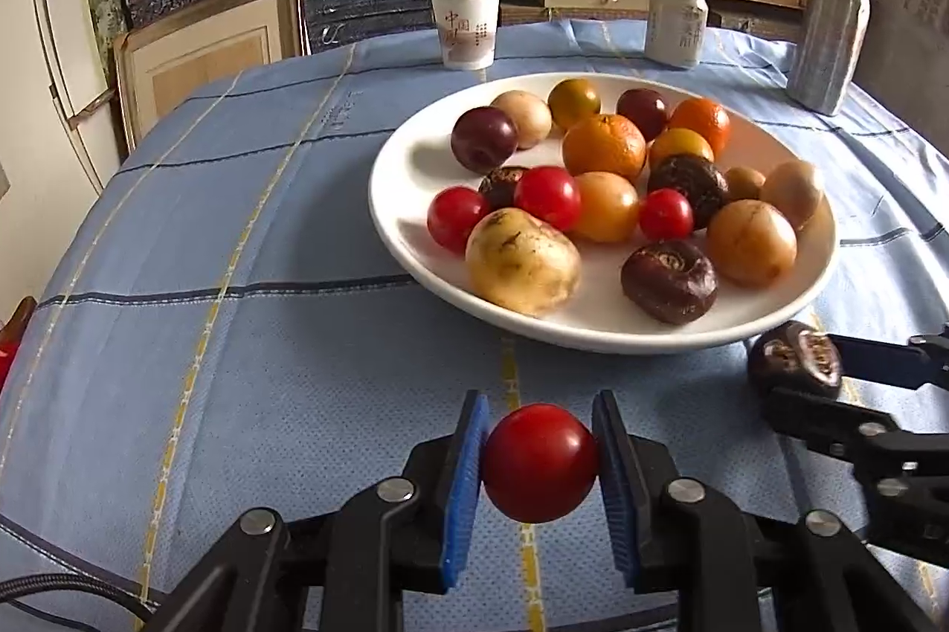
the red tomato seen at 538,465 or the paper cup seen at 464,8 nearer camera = The red tomato.
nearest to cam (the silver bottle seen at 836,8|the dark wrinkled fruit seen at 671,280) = The dark wrinkled fruit.
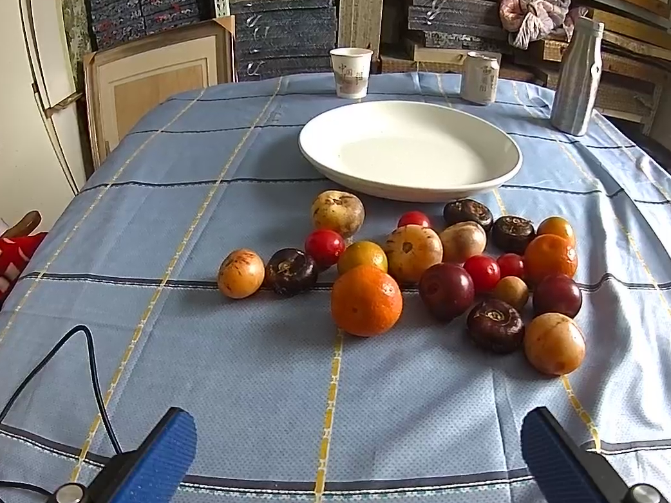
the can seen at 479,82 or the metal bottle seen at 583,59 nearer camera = The metal bottle.
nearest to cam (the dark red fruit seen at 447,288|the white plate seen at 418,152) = The dark red fruit.
